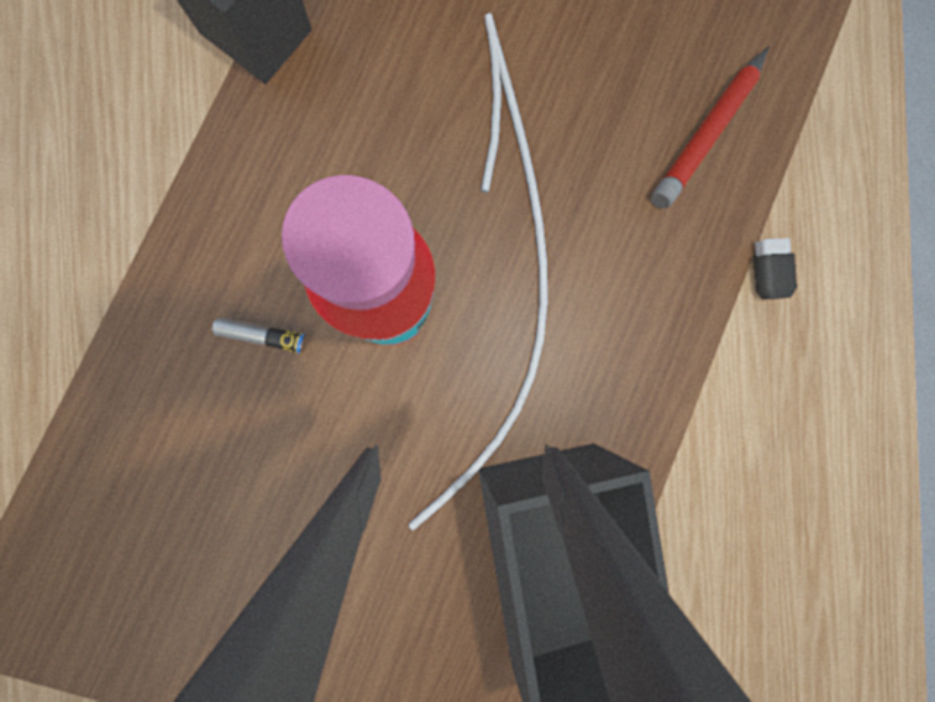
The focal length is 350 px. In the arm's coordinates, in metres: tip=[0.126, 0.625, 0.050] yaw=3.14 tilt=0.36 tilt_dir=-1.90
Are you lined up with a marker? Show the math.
Marker: pixel (707, 133)
Where the gripper would land: (439, 404)
Gap right in the image ≈ 0.164 m
Gap up in the image ≈ 0.165 m
Image right, in the arm's axes = (cos(yaw), sin(yaw)) = (cos(3.14), sin(3.14)) = (-1.000, 0.002)
Image up, in the arm's axes = (-sin(yaw), cos(yaw)) = (-0.002, -1.000)
Move = gap right · image right + gap up · image up = 0.164 · (-1.000, 0.002) + 0.165 · (-0.002, -1.000) = (-0.164, -0.165) m
New position = tip + move = (0.126, 0.625) + (-0.164, -0.165) = (-0.038, 0.460) m
Distance to move = √((-0.164)² + (-0.165)²) = 0.233 m
Lined up (within 0.02 m)? 0.233 ≥ 0.02, so no
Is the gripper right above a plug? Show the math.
Plug: pixel (775, 269)
Where the gripper would land: (439, 404)
Gap right in the image ≈ 0.213 m
Gap up in the image ≈ 0.083 m
Image right, in the arm's axes = (cos(yaw), sin(yaw)) = (cos(3.14), sin(3.14)) = (-1.000, 0.002)
Image up, in the arm's axes = (-sin(yaw), cos(yaw)) = (-0.002, -1.000)
Move = gap right · image right + gap up · image up = 0.213 · (-1.000, 0.002) + 0.083 · (-0.002, -1.000) = (-0.213, -0.083) m
New position = tip + move = (0.126, 0.625) + (-0.213, -0.083) = (-0.087, 0.542) m
Distance to move = √((-0.213)² + (-0.083)²) = 0.229 m
Lined up (within 0.02 m)? 0.229 ≥ 0.02, so no
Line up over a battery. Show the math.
Battery: pixel (260, 334)
Where the gripper would land: (439, 404)
Gap right in the image ≈ -0.094 m
Gap up in the image ≈ 0.040 m
Image right, in the arm's axes = (cos(yaw), sin(yaw)) = (cos(3.14), sin(3.14)) = (-1.000, 0.002)
Image up, in the arm's axes = (-sin(yaw), cos(yaw)) = (-0.002, -1.000)
Move = gap right · image right + gap up · image up = -0.094 · (-1.000, 0.002) + 0.040 · (-0.002, -1.000) = (0.094, -0.040) m
New position = tip + move = (0.126, 0.625) + (0.094, -0.040) = (0.220, 0.585) m
Distance to move = √(0.094² + (-0.040)²) = 0.102 m
Lined up before moving (within 0.02 m)? 0.102 ≥ 0.02, so no
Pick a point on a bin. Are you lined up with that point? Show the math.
Bin: pixel (551, 569)
Where the gripper would land: (439, 404)
Gap right in the image ≈ 0.066 m
Gap up in the image ≈ -0.099 m
Image right, in the arm's axes = (cos(yaw), sin(yaw)) = (cos(3.14), sin(3.14)) = (-1.000, 0.002)
Image up, in the arm's axes = (-sin(yaw), cos(yaw)) = (-0.002, -1.000)
Move = gap right · image right + gap up · image up = 0.066 · (-1.000, 0.002) + (-0.099) · (-0.002, -1.000) = (-0.066, 0.099) m
New position = tip + move = (0.126, 0.625) + (-0.066, 0.099) = (0.060, 0.724) m
Distance to move = √((-0.066)² + 0.099²) = 0.119 m
Lined up (within 0.02 m)? 0.119 ≥ 0.02, so no
